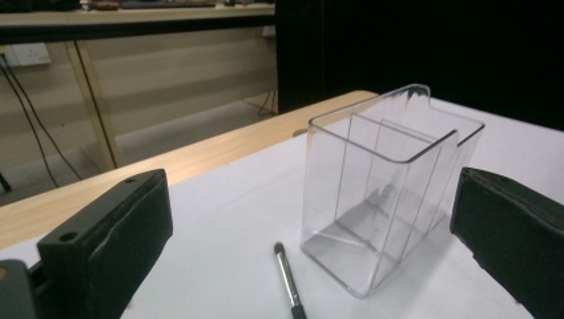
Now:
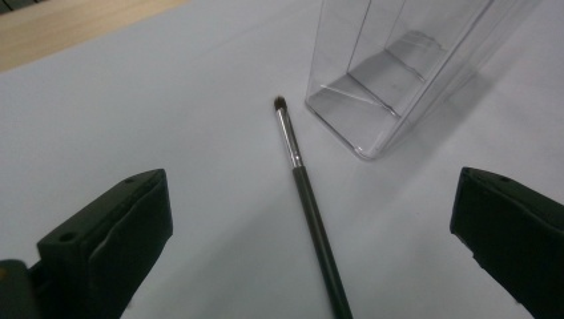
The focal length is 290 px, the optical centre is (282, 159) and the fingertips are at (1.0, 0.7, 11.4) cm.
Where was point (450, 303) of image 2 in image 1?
out of view
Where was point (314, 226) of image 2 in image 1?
out of view
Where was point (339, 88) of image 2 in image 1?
[329, 233]
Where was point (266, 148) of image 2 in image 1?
[267, 289]
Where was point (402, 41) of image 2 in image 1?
[377, 193]
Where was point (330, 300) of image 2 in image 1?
out of view
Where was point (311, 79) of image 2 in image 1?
[304, 226]
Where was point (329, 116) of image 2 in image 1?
[322, 257]
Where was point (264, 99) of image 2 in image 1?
[265, 245]
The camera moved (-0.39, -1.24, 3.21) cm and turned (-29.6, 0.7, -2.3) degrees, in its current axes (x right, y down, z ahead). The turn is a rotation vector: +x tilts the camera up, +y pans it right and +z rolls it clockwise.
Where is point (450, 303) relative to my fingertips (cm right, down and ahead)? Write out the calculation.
In image 1: out of view, so can't triangulate
Depth ~ 13.3 cm
Right of the camera = (x - centre x) * depth / focal length = (450 - 282) * 13.3 / 290 = 7.7 cm
Down from the camera = (y - centre y) * depth / focal length = (303 - 159) * 13.3 / 290 = 6.6 cm
Offset = (right, down, depth) - fingertips = (7.7, 6.6, 13.3) - (1.0, 0.7, 11.4) = (6.7, 5.9, 1.9) cm
Is that point where the fingertips would close? no
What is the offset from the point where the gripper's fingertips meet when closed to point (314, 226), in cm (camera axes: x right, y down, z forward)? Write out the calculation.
In image 1: out of view, so can't triangulate
Depth ~ 14.4 cm
Right of the camera = (x - centre x) * depth / focal length = (314 - 282) * 14.4 / 290 = 1.6 cm
Down from the camera = (y - centre y) * depth / focal length = (226 - 159) * 14.4 / 290 = 3.3 cm
Offset = (right, down, depth) - fingertips = (1.6, 3.3, 14.4) - (1.0, 0.7, 11.4) = (0.6, 2.6, 3.0) cm
Is that point where the fingertips would close? no
